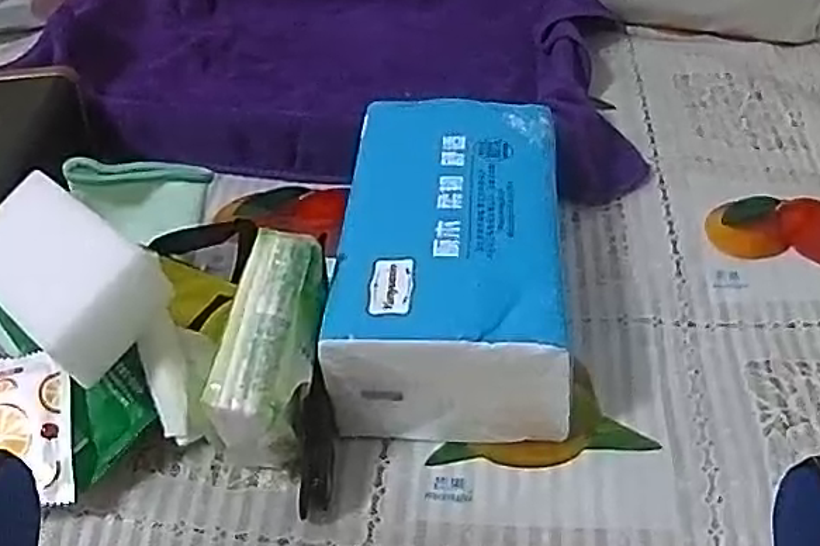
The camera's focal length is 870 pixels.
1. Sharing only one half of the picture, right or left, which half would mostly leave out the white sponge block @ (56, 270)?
right
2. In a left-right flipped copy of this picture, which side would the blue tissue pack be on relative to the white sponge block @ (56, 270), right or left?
left
